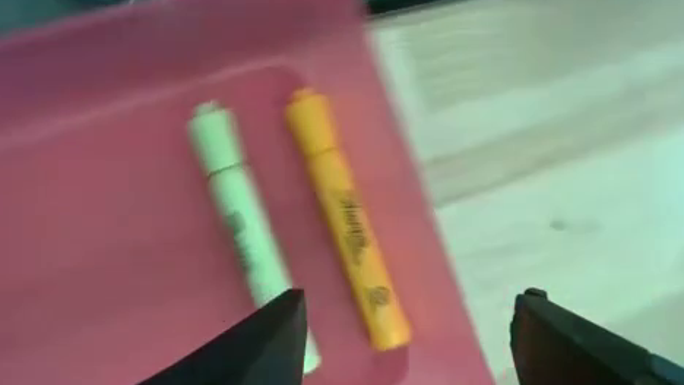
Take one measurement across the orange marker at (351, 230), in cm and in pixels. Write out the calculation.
Physical span ≈ 12.3 cm
Edges: (299, 89), (394, 347)
Span in the image = √((394 - 299)² + (347 - 89)²) = 275 px
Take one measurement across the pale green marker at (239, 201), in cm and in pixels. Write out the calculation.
Physical span ≈ 1.7 cm
Edges: (219, 209), (258, 195)
Span in the image = √((258 - 219)² + (209 - 195)²) = 41 px
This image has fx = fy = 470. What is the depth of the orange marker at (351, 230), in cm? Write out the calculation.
Depth = focal length × physical span / span in the image = 470 × 12.3 / 275 = 21.0 cm
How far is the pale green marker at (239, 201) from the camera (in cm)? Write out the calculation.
Depth = focal length × physical span / span in the image = 470 × 1.7 / 41 = 19.5 cm
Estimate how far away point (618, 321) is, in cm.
26.1
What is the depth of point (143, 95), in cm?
20.3
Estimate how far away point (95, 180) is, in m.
0.20
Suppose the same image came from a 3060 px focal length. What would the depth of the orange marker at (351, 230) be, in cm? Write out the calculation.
Depth = focal length × physical span / span in the image = 3060 × 12.3 / 275 = 136.9 cm
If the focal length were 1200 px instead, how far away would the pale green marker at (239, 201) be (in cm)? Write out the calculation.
Depth = focal length × physical span / span in the image = 1200 × 1.7 / 41 = 49.8 cm
